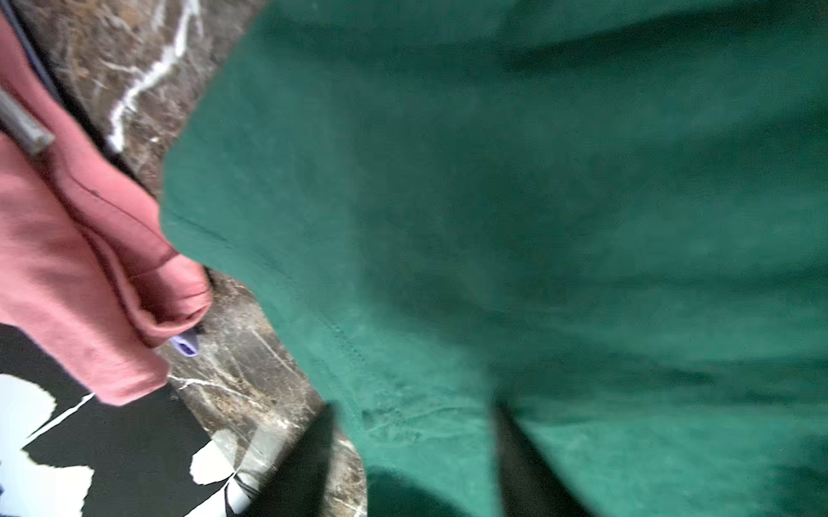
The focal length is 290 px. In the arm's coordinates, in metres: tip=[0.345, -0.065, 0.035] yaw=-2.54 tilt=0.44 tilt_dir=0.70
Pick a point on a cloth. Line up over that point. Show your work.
Cloth: at (507, 198)
Spot straight below the gripper: (429, 366)
Error right in the picture: about 0.018 m
Error up in the picture: about 0.065 m
Picture right, in the arm's axes = (cos(yaw), sin(yaw)) = (cos(-2.54), sin(-2.54)) = (-0.824, -0.566)
Picture up, in the arm's axes = (-sin(yaw), cos(yaw)) = (0.566, -0.824)
Move = error right * picture right + error up * picture up = 0.018 * (-0.824, -0.566) + 0.065 * (0.566, -0.824) = (0.022, -0.064) m
New position = tip + move = (0.345, -0.065) + (0.022, -0.064) = (0.367, -0.129) m
Length of the move = sqrt(0.022^2 + (-0.064)^2) = 0.068 m
Lined up to begin with (within 0.02 m)? 0.068 >= 0.02, so no
